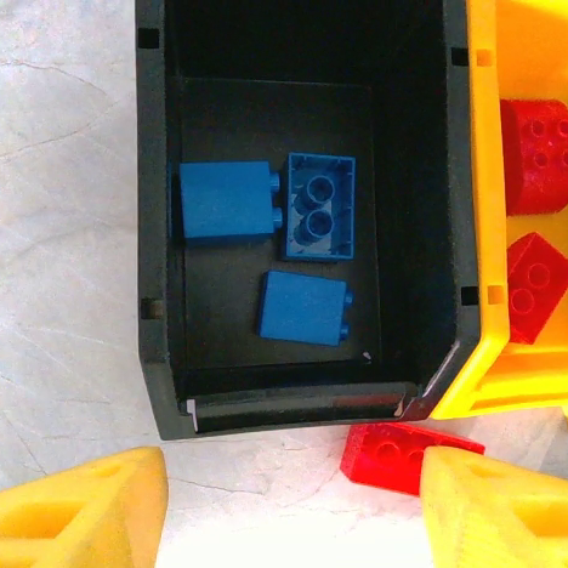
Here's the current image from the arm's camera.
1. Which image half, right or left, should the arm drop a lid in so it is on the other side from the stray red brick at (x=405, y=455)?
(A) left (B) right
A
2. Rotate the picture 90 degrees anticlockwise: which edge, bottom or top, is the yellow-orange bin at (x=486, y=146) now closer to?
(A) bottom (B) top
B
